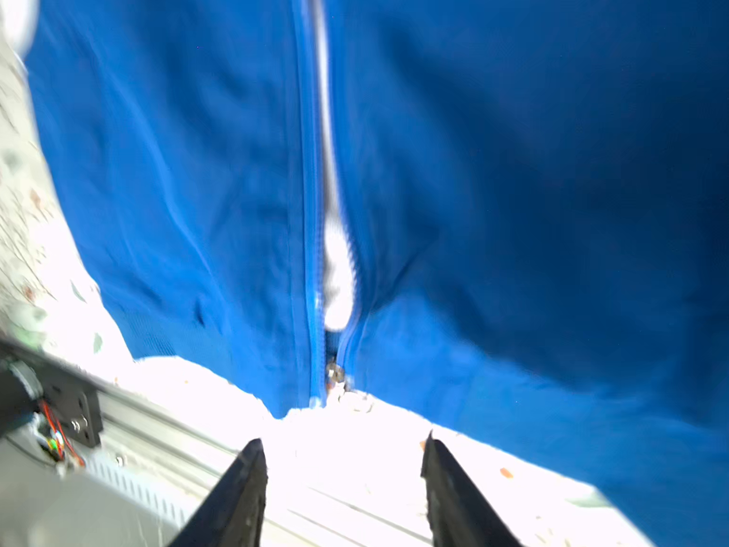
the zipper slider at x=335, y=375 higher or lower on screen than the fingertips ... higher
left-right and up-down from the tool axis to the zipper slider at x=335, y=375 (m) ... left: 0.010, then down: 0.042
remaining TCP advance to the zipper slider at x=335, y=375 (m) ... 0.078
